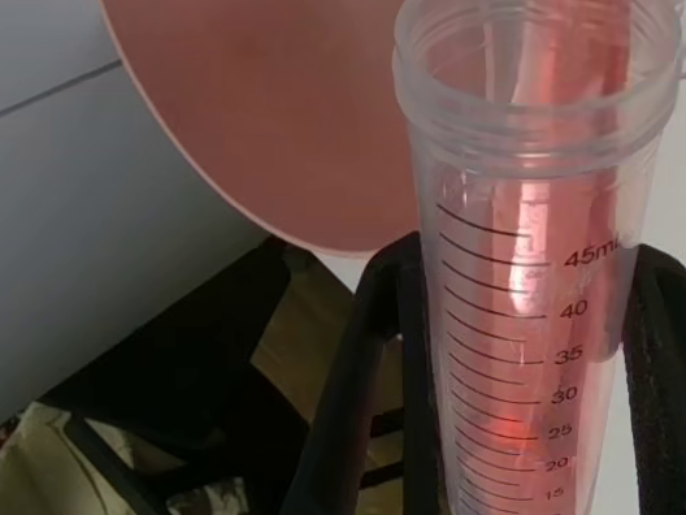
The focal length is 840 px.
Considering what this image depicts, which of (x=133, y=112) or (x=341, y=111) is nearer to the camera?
(x=341, y=111)

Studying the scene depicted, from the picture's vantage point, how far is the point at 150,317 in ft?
2.480

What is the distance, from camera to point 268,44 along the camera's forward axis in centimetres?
30.1

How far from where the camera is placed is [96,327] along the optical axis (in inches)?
26.87

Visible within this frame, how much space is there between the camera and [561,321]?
0.111 m

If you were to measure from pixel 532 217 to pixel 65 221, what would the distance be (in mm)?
467

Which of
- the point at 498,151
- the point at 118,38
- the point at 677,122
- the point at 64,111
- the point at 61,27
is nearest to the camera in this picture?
the point at 498,151

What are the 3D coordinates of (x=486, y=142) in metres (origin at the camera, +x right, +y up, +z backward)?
(0.017, 0.013, -0.096)

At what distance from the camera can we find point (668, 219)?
27.0 centimetres

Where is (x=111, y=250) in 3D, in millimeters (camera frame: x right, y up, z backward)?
(-156, 4, -602)

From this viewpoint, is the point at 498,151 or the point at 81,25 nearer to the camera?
the point at 498,151

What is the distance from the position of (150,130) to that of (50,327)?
177mm

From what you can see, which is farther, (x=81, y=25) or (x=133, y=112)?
(x=133, y=112)

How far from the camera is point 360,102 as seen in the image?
29.9 centimetres

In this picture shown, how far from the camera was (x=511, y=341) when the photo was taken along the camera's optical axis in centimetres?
11.4

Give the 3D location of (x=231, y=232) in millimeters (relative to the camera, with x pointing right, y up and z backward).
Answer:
(-96, 22, -778)

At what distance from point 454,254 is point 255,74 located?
0.204 m

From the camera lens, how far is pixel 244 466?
1025 millimetres

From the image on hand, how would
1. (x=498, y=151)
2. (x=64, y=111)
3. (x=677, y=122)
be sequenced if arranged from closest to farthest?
1. (x=498, y=151)
2. (x=677, y=122)
3. (x=64, y=111)

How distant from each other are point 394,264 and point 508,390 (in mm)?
25

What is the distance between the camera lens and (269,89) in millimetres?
300

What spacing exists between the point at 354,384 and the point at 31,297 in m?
0.504

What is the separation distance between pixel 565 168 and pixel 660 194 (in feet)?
0.622
